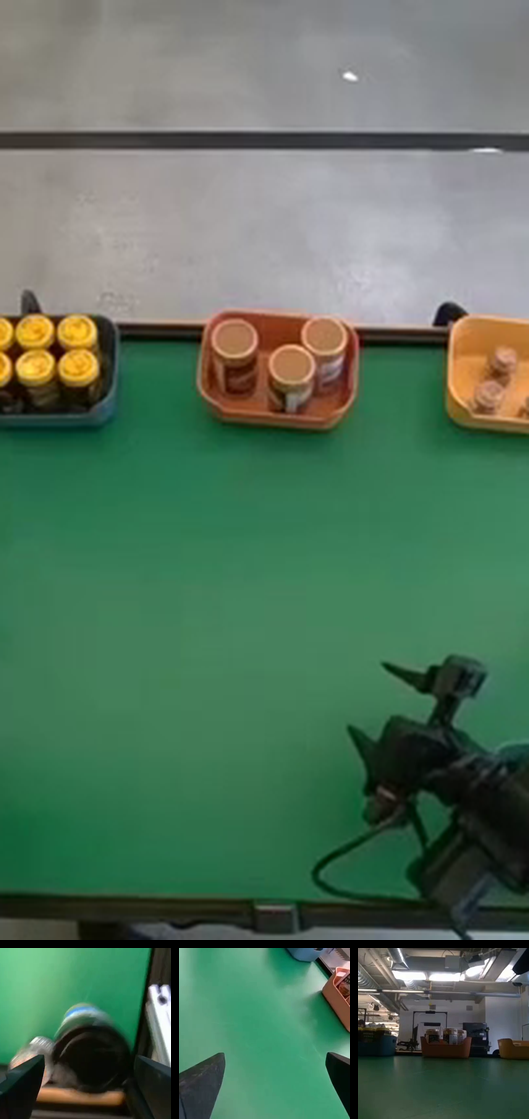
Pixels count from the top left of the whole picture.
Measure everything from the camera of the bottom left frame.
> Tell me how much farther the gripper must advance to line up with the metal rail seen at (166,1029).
Roughly 0.038 meters
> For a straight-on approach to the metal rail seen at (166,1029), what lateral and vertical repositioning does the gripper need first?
Right 0.079 meters; up 0.012 meters
